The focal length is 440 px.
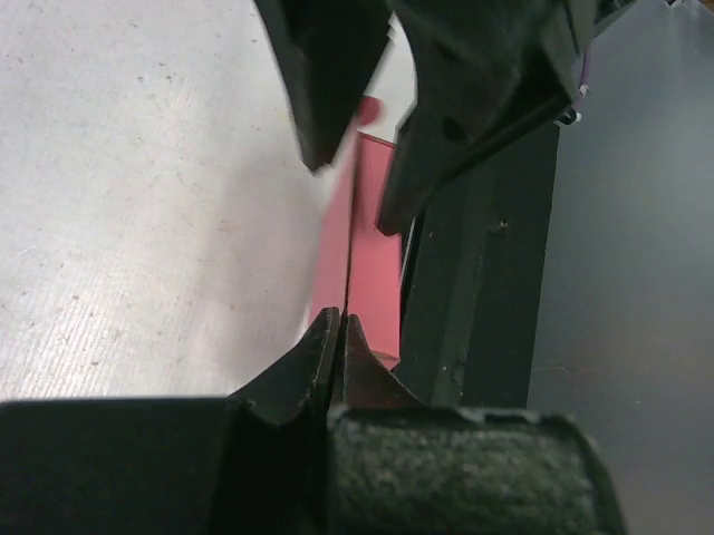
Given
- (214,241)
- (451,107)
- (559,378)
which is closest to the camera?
(451,107)

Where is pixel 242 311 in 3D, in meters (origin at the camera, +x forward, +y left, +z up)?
(0.288, 0.074, -0.026)

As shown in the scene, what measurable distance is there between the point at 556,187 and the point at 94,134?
1.312ft

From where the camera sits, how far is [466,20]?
0.272 ft

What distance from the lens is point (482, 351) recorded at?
363mm

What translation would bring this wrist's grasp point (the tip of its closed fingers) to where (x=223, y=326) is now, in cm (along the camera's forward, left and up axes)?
(13.2, 7.9, -1.7)

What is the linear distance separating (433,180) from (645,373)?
436mm

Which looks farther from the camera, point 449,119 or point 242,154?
point 242,154

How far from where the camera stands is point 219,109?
304 mm

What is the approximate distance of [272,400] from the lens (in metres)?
0.075

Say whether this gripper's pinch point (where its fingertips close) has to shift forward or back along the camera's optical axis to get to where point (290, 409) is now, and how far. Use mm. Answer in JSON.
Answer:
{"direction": "back", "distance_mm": 78}

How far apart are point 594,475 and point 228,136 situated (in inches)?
12.28

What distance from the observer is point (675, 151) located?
0.539m

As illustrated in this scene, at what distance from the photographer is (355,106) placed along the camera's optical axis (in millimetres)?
158

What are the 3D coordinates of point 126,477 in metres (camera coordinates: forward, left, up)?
(0.030, 0.016, -0.014)

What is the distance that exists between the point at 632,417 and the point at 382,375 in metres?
0.453

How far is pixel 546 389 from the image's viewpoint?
0.391 metres

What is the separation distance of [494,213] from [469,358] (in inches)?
5.22

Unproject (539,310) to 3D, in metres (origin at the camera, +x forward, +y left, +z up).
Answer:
(0.400, -0.169, -0.035)

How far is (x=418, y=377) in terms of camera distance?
0.335 meters

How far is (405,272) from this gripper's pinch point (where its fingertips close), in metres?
0.202

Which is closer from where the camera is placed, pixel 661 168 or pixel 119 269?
pixel 119 269

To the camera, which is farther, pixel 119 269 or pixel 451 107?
pixel 119 269

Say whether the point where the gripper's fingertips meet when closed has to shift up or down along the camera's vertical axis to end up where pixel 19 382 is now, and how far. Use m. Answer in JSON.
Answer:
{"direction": "down", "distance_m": 0.042}

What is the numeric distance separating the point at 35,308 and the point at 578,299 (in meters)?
0.437

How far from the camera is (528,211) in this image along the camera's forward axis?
0.412 metres

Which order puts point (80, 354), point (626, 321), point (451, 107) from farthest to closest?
point (626, 321) > point (80, 354) > point (451, 107)
